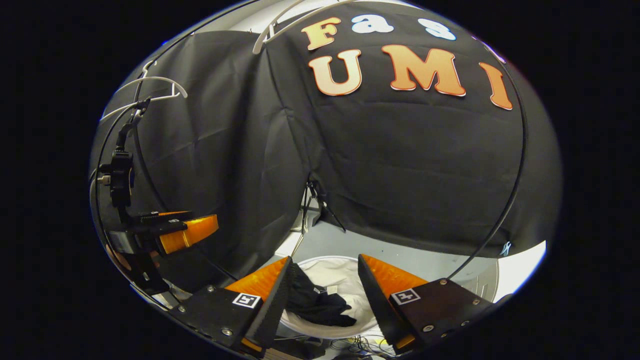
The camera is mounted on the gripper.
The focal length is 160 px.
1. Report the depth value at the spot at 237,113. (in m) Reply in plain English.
The spot at 237,113 appears at a camera distance of 0.742 metres.
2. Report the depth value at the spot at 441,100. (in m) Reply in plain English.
The spot at 441,100 appears at a camera distance of 0.474 metres.
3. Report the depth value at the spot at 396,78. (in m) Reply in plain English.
The spot at 396,78 appears at a camera distance of 0.534 metres.
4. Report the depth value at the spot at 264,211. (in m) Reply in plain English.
The spot at 264,211 appears at a camera distance of 1.045 metres.
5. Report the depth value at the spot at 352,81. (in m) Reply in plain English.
The spot at 352,81 appears at a camera distance of 0.660 metres.
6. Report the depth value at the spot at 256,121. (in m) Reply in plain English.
The spot at 256,121 appears at a camera distance of 0.825 metres.
